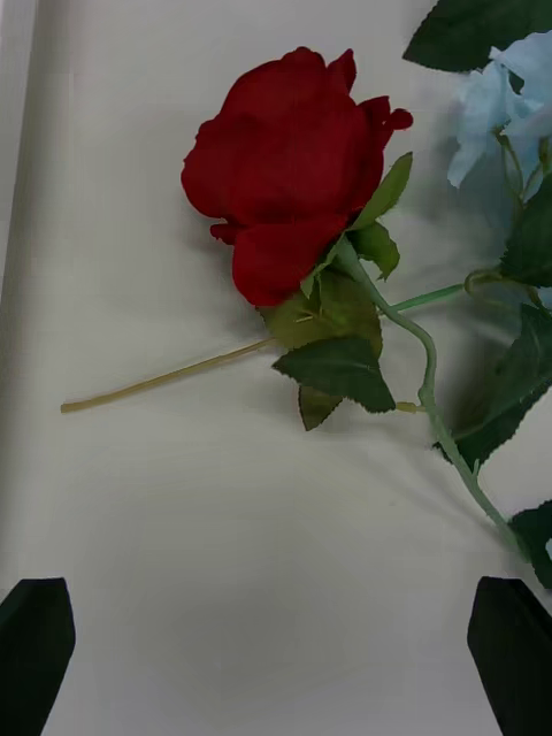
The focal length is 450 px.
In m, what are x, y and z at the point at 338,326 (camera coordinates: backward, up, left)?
(-0.190, 0.018, -0.027)

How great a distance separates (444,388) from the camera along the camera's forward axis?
0.834ft

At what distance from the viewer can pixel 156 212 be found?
200mm

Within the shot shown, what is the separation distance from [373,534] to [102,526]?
14.5cm

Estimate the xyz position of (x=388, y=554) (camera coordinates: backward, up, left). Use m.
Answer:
(-0.260, -0.108, -0.066)

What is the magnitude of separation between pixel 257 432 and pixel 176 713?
0.158 metres

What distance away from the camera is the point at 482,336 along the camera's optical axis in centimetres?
25.6

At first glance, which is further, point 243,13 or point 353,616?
point 353,616

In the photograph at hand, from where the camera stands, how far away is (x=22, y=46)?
0.177 m

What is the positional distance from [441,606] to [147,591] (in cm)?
17.8

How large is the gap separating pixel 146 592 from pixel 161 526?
3.6 cm

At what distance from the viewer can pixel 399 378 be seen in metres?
0.245

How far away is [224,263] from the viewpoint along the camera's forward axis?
21.1cm

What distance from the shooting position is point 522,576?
0.290 metres

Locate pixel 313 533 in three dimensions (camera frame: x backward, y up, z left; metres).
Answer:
(-0.244, -0.090, -0.022)

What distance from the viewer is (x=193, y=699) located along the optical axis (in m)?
0.239

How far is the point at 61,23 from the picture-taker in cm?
18.0

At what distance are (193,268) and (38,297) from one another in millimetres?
68

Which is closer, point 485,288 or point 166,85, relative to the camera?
point 166,85

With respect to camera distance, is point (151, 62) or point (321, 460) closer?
point (151, 62)

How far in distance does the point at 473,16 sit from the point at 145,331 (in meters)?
0.222
